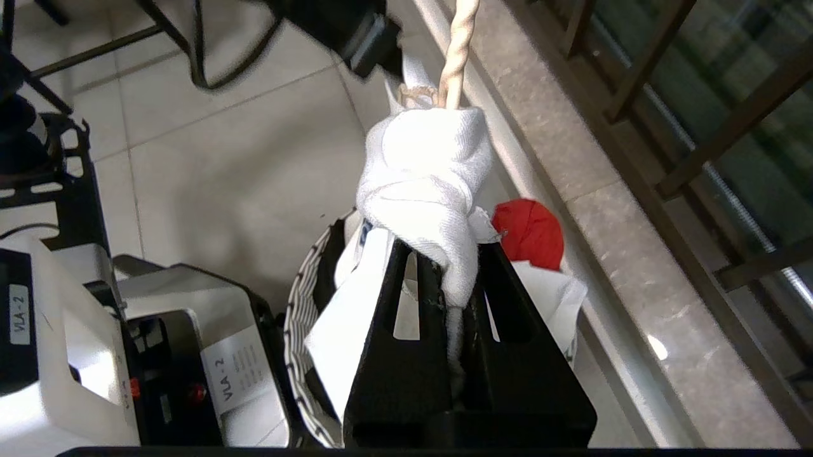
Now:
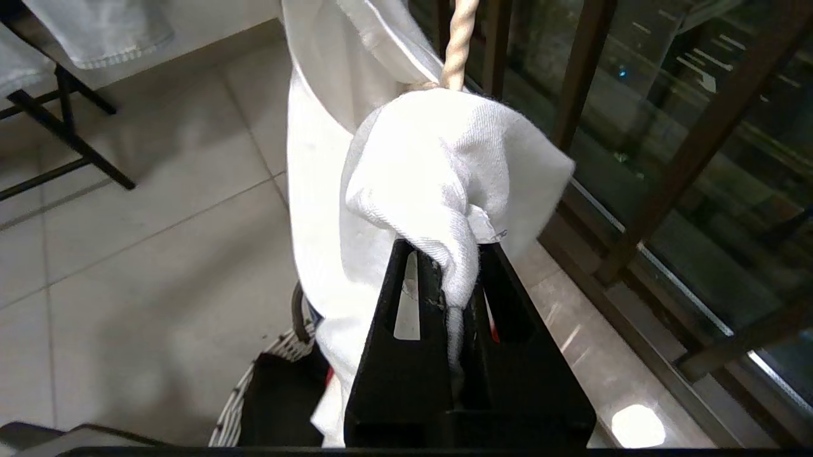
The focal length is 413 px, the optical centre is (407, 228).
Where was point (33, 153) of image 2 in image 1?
[103, 17]
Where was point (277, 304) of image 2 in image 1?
[337, 188]
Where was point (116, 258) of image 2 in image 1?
[188, 129]
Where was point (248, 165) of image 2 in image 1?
[313, 49]
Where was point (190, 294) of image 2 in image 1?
[256, 169]
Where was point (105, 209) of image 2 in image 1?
[175, 81]
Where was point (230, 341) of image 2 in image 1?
[292, 215]
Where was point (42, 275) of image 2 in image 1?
[122, 138]
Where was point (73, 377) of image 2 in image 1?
[156, 231]
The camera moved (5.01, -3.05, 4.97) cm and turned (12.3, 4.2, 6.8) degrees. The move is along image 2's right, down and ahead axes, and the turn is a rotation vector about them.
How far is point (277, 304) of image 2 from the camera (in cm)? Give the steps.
In image 1: (337, 188)
Lens distortion: small
Without the rotation = (337, 188) rotated by (-12.3, -4.2, -6.8) degrees = (306, 288)
Parallax in x = 306 − 277 = 29 px
Pixels from centre = 306 − 407 = -101 px
Depth = (focal length × move right − pixels from centre × move ahead) ÷ parallax = (413 × 5.01 − (-101) × 4.97) ÷ 29 = (2069.13 − (-501.97)) ÷ 29 = 2571.1 ÷ 29 = 88.7 cm
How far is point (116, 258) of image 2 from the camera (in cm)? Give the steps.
In image 1: (188, 129)
Lens distortion: small
Without the rotation = (188, 129) rotated by (-12.3, -4.2, -6.8) degrees = (148, 246)
Parallax in x = 148 − 116 = 32 px
Pixels from centre = 148 − 407 = -259 px
Depth = (focal length × move right − pixels from centre × move ahead) ÷ parallax = (413 × 5.01 − (-259) × 4.97) ÷ 32 = (2069.13 − (-1287.23)) ÷ 32 = 3356.36 ÷ 32 = 104.9 cm
